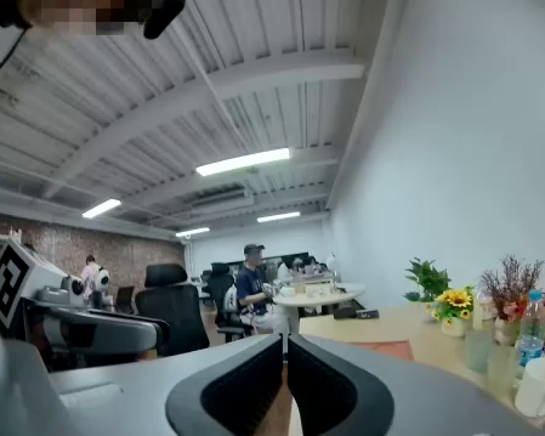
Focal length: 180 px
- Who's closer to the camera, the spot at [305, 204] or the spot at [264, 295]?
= spot at [264, 295]
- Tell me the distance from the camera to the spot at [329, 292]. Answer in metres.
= 1.71
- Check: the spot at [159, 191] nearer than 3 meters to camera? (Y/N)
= N.
